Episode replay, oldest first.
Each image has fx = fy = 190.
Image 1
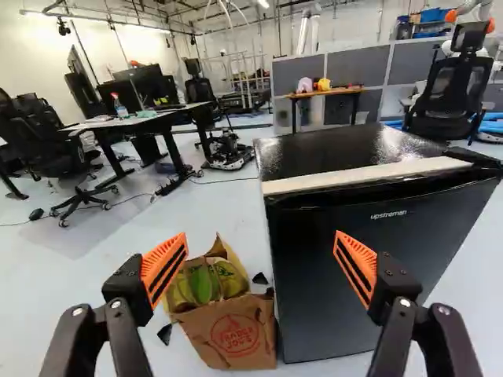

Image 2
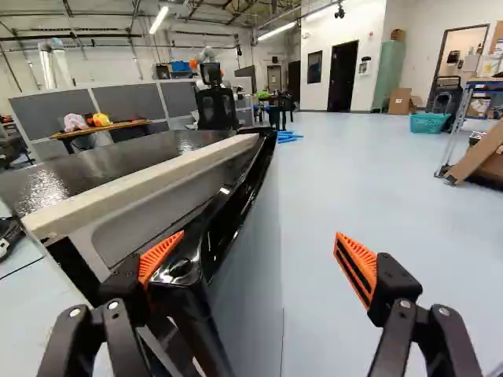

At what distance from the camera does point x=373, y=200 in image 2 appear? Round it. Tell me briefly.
I'd say 161 centimeters.
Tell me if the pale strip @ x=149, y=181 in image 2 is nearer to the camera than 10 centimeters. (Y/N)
N
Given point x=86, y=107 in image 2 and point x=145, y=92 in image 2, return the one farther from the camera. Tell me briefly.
Point x=145, y=92 in image 2 is further.
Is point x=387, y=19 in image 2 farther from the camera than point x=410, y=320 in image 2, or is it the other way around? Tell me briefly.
Point x=387, y=19 in image 2 is deeper.
